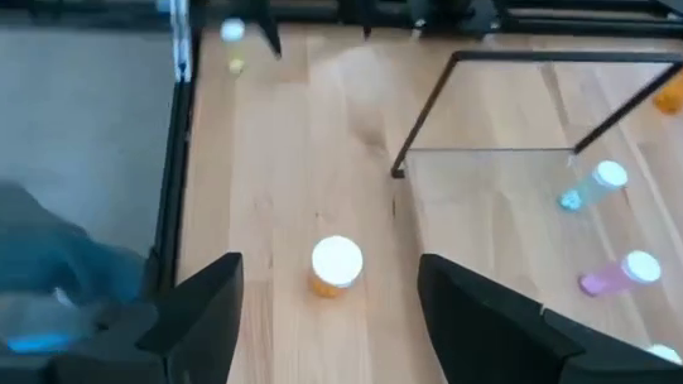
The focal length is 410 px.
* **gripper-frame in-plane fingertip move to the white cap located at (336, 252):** right: 0.032 meters, then down: 0.106 meters
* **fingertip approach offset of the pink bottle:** 0.203 meters
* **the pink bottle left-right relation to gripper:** right
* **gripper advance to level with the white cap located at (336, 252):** 0.240 meters
